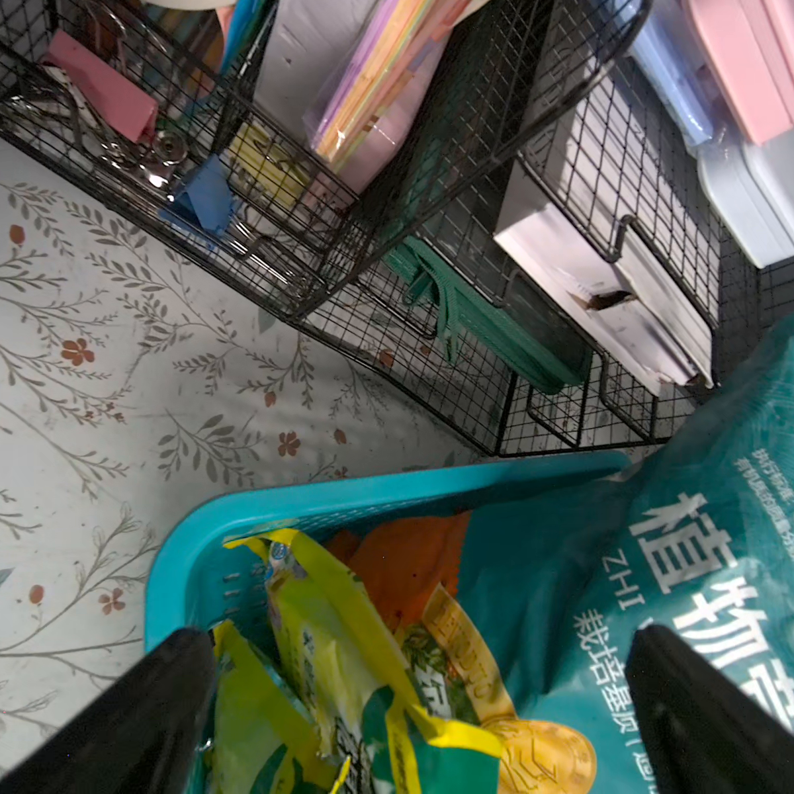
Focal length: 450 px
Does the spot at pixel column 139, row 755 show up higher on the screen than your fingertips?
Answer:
no
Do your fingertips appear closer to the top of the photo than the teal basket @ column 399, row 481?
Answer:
no
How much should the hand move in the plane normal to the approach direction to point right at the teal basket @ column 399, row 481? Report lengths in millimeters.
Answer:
7mm to the left, then 53mm down
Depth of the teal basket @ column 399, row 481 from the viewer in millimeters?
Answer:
231mm
